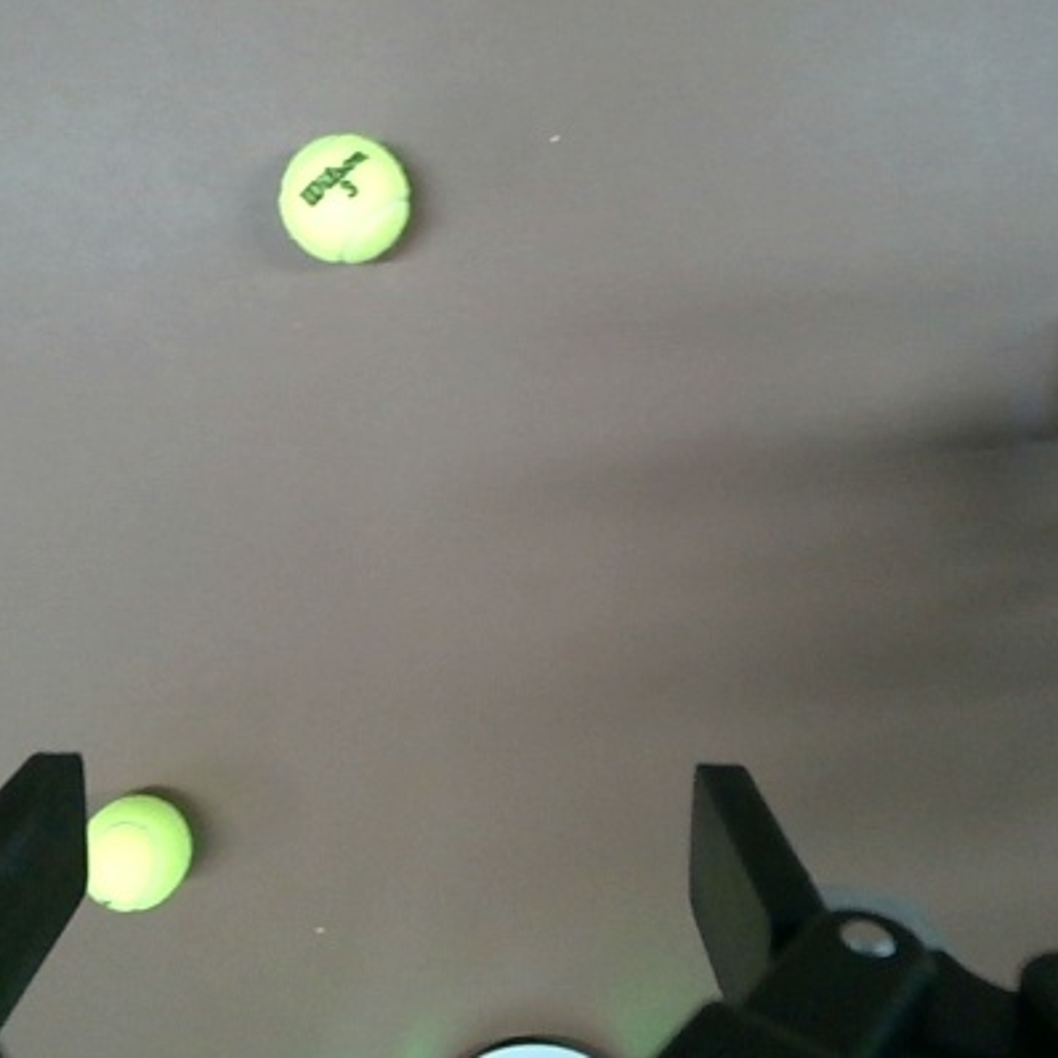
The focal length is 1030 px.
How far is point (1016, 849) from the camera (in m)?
0.677
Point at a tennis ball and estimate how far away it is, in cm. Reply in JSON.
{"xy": [344, 182], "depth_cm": 53.3}
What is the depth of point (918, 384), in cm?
61.7
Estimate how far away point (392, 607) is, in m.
0.644
